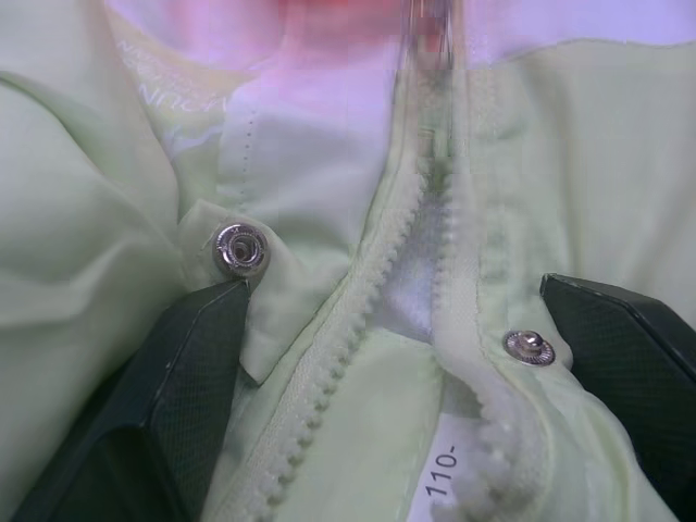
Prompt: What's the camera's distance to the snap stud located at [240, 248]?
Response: Around 0.093 metres

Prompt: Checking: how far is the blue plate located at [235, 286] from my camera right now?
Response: Blue plate not visible

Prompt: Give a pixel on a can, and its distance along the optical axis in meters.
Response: Not in this picture

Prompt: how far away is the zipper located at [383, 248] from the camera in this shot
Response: Around 0.097 metres

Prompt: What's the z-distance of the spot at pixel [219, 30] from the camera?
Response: Around 0.124 metres

